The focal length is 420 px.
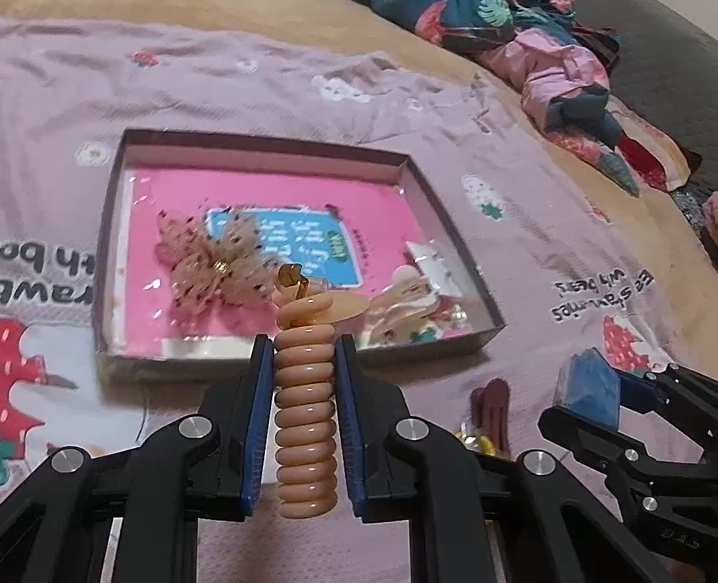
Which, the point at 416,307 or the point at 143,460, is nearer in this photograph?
the point at 143,460

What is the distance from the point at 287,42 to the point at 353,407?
76.4cm

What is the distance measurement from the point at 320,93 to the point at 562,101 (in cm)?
59.2

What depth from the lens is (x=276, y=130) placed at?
0.431 m

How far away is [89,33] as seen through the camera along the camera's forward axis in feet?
1.431

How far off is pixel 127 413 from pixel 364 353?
154 mm

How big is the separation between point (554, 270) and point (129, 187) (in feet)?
1.552

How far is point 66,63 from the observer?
0.373 metres

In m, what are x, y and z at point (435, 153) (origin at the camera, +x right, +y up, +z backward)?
(0.106, 0.182, -0.531)

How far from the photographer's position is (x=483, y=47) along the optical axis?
3.316 feet

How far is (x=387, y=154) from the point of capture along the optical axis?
437 mm

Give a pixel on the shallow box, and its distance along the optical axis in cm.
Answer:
(444,218), 40.6 cm

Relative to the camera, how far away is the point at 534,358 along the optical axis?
1.208 feet

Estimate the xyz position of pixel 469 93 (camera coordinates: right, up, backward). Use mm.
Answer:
(243, 404, -780)

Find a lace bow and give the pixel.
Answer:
(210, 258)

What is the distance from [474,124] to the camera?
24.20 inches

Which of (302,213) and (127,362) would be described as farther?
(302,213)

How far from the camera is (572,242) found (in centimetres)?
52.0
